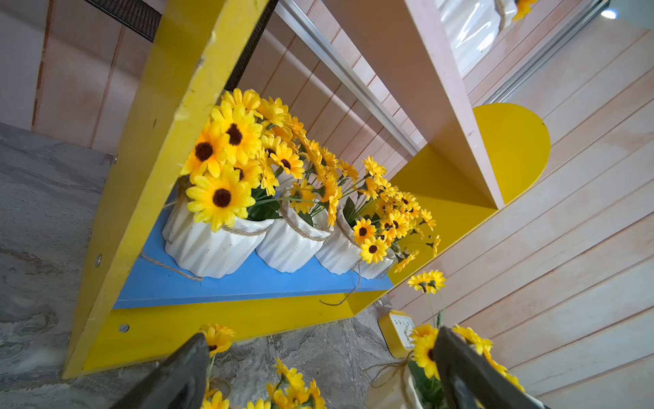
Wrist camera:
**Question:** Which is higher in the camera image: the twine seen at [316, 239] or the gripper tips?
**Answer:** The twine seen at [316, 239].

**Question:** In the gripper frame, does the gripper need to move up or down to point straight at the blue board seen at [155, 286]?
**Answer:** down

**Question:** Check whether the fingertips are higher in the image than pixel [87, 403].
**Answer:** Yes.

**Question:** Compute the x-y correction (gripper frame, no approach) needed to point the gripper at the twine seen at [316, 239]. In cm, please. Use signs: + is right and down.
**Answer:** [-0.6, 7.3]

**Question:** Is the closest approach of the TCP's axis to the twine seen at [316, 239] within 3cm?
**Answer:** No.

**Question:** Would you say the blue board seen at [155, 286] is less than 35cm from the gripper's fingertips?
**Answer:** Yes.

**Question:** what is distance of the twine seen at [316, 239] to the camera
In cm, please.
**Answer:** 28.7

